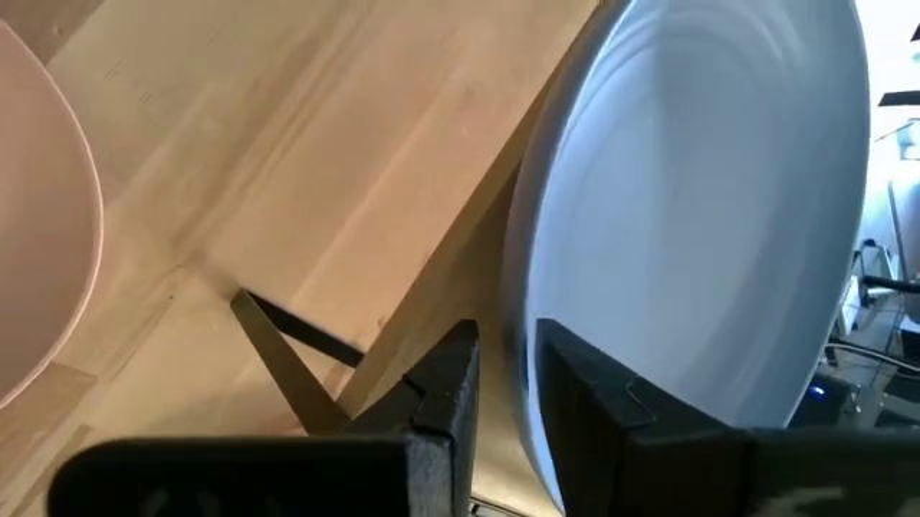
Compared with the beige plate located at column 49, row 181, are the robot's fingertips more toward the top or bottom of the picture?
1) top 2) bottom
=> 2
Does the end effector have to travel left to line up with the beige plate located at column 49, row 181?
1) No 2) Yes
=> 2
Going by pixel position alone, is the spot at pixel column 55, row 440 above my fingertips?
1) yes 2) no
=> 2
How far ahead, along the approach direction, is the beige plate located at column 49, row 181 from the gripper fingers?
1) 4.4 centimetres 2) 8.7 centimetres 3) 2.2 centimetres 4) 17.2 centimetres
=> 2
